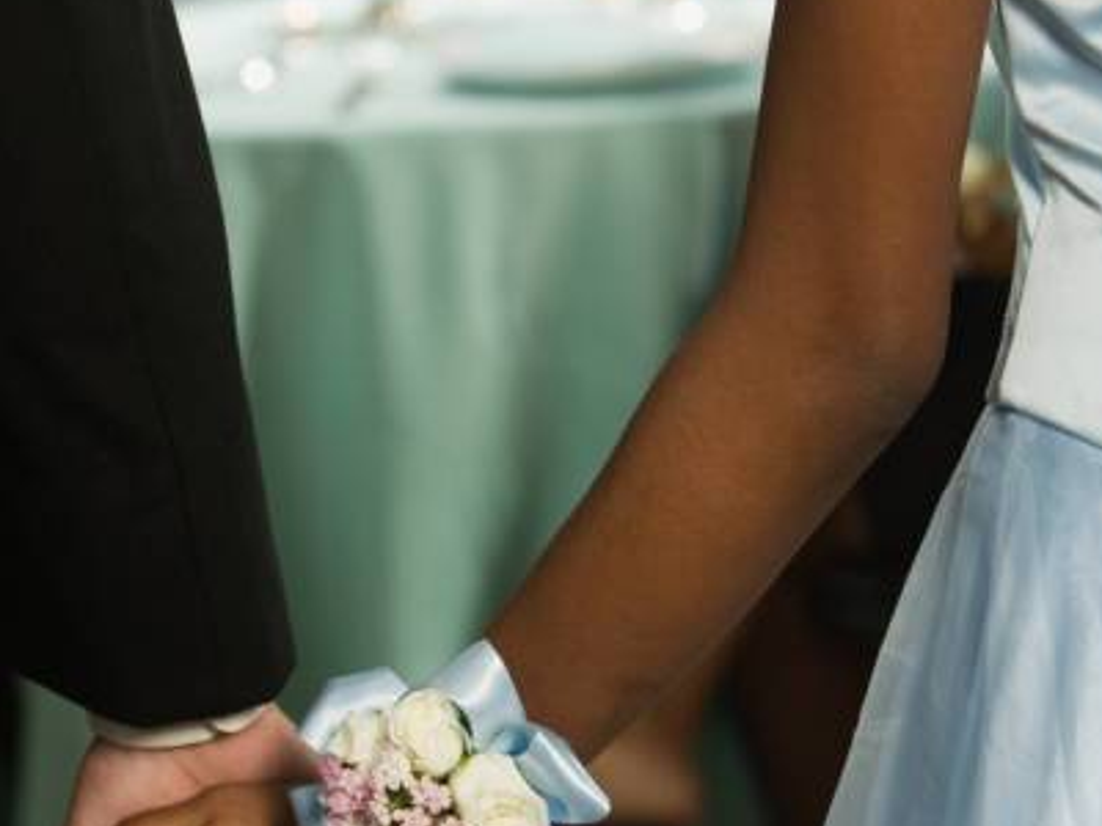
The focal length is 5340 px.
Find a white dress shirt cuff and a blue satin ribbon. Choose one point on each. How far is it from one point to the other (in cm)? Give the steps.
White dress shirt cuff: pixel (174, 731), depth ~ 227.3 cm
Blue satin ribbon: pixel (489, 733), depth ~ 226.1 cm
Offset across the image ~ 13.3 cm
Depth offset = 227.3 - 226.1 = 1.2 cm
Straight-line distance = sqrt(offset across the image**2 + depth offset**2) = sqrt(13.3**2 + 1.2**2) = 13.4 cm
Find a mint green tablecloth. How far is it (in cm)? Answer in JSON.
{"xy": [411, 480], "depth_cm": 385.3}
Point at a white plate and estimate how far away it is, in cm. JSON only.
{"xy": [604, 50], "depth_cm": 398.3}
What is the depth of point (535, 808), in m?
2.258
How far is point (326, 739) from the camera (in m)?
2.305
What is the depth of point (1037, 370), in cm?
211.3
